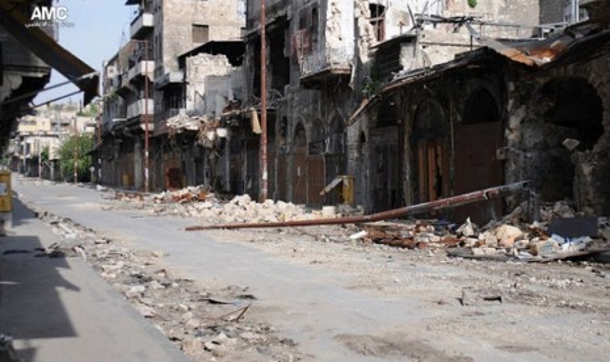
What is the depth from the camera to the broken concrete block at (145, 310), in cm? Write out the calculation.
Edge pixels: (134, 307), (154, 313)
Actual span across the view ≈ 25.2 cm
Span in pixels = √((154 − 134)² + (313 − 307)²) = 21 px
Focal length ≈ 710 px
Distance from the camera = focal length × actual span / span in pixels = 710 × 25.2 / 21 = 852.0 cm
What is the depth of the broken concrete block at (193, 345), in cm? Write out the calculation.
Edge pixels: (181, 345), (203, 345)
Actual span across the view ≈ 20.2 cm
Span in pixels = 203 − 181 = 22 px
Distance from the camera = focal length × actual span / span in pixels = 710 × 20.2 / 22 = 651.9 cm
